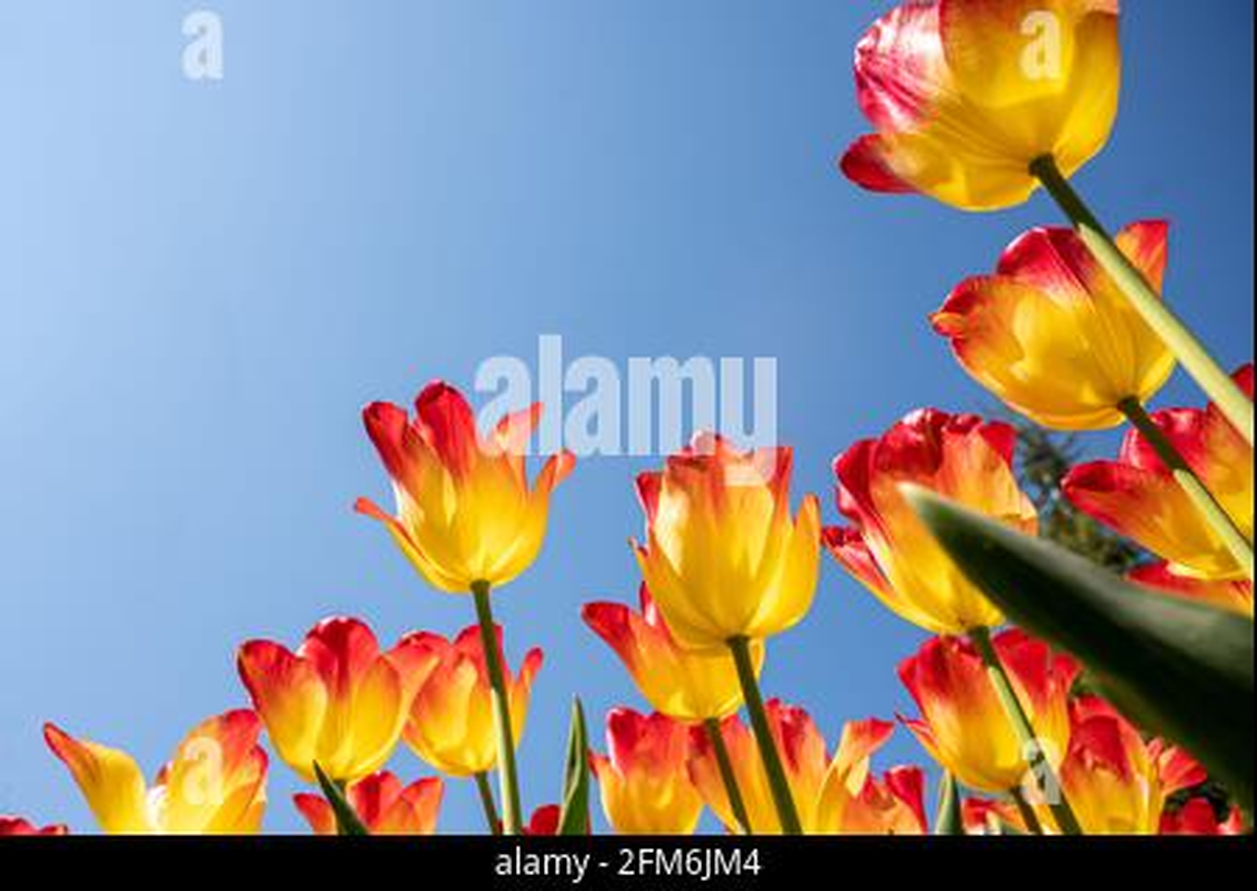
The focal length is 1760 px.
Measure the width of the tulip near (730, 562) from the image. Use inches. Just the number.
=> 2
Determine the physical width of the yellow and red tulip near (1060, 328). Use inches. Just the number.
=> 3
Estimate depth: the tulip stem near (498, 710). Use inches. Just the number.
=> 22
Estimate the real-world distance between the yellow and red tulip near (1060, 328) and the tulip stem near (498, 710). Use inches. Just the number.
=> 9
